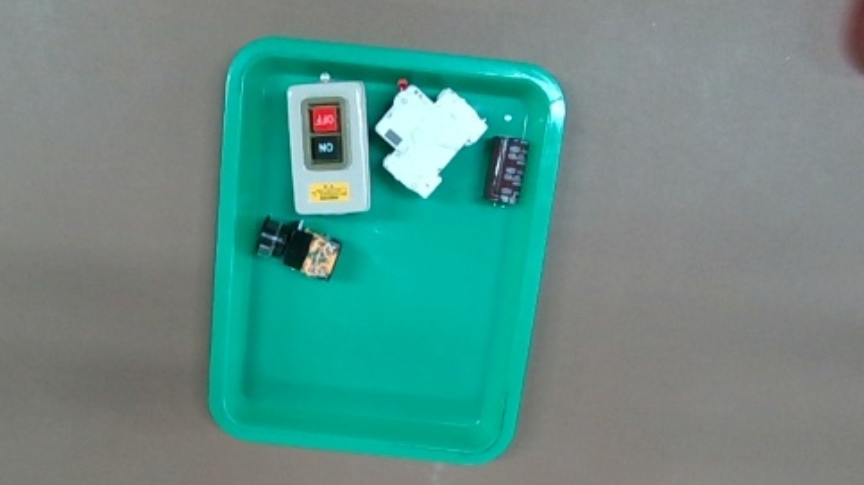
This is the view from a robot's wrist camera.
How far is the tray @ (394, 358) from me, looking through this camera in inches? Answer: Depth: 23.9 inches.
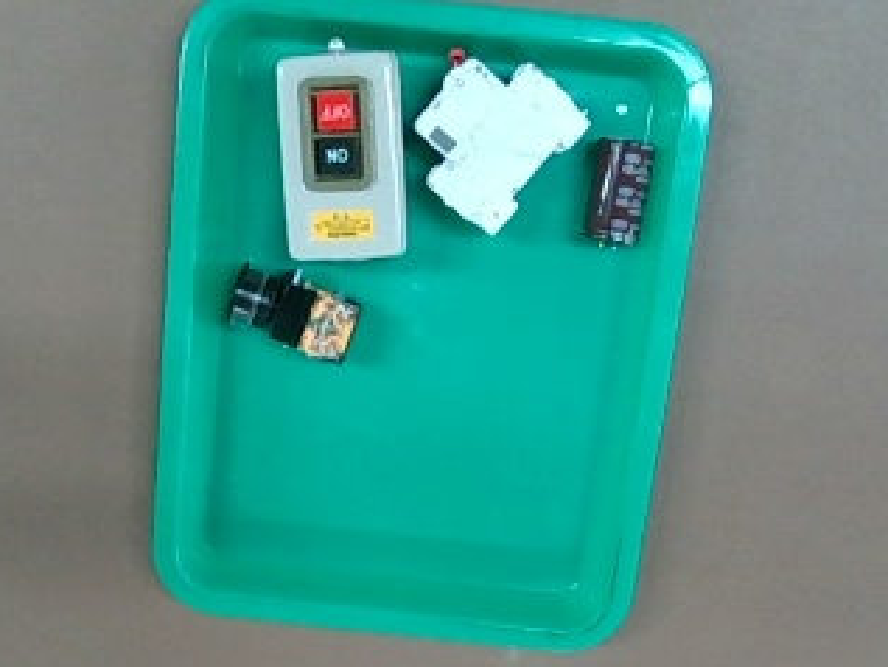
How far is the tray @ (444, 486) from me, looking through this camera in inches? Answer: Depth: 23.9 inches.
